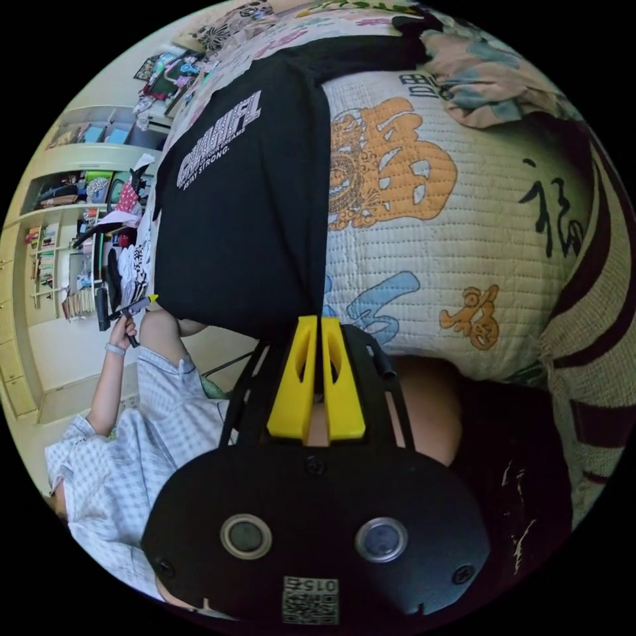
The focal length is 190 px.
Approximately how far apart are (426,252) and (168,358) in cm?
56.8

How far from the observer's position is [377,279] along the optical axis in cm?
15.3

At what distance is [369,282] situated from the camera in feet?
0.517

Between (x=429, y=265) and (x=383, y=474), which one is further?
(x=429, y=265)

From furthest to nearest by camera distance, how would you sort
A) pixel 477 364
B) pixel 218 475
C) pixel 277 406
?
pixel 477 364, pixel 277 406, pixel 218 475

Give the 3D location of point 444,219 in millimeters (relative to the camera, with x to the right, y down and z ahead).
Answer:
(102, -84, 117)

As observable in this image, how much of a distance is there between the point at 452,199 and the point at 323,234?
124 millimetres

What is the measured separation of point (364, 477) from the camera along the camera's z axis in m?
0.041

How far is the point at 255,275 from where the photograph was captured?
21.1cm

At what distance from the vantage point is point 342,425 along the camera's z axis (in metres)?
0.060

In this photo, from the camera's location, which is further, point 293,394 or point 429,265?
point 429,265

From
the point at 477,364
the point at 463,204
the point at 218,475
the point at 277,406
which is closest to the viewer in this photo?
the point at 218,475

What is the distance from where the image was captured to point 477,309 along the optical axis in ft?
0.385

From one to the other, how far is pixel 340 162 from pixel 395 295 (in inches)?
5.92

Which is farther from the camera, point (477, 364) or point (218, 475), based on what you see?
point (477, 364)

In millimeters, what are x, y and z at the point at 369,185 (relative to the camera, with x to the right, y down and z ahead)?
(48, -131, 145)

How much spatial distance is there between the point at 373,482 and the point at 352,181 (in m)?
0.218

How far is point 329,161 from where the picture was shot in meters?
0.153

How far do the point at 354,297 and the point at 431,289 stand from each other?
0.068m

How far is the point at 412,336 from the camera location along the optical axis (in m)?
0.148

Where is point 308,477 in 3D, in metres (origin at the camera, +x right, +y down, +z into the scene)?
(-0.003, 0.043, 0.042)

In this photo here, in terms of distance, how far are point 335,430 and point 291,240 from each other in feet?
0.621

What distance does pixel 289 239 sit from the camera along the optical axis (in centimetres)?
19.3
